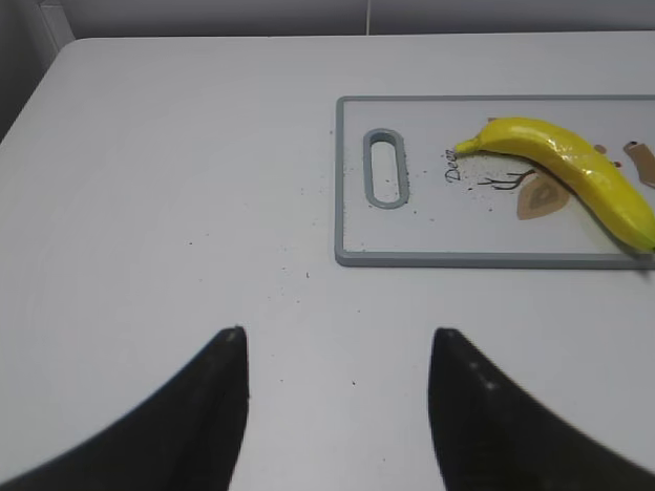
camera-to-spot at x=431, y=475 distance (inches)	12.7
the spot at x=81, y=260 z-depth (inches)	17.0
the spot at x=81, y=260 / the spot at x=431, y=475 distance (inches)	12.4
